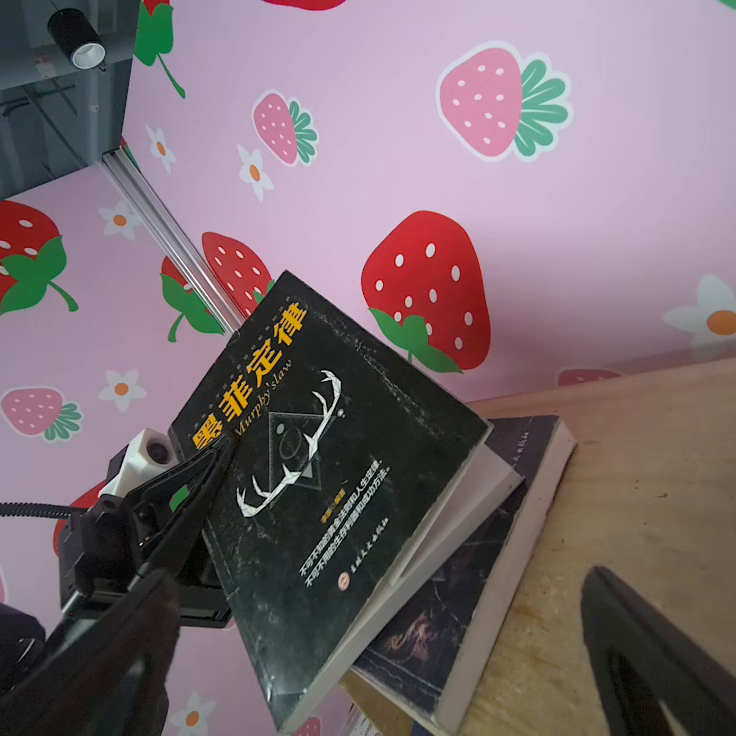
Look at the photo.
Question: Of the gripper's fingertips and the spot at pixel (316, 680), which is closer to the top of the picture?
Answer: the gripper's fingertips

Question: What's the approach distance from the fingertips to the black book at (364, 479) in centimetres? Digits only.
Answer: 7.7

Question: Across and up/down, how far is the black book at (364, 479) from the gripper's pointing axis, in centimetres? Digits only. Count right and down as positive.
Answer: [-0.8, 3.5]

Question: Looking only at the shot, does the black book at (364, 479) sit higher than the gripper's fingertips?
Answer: yes

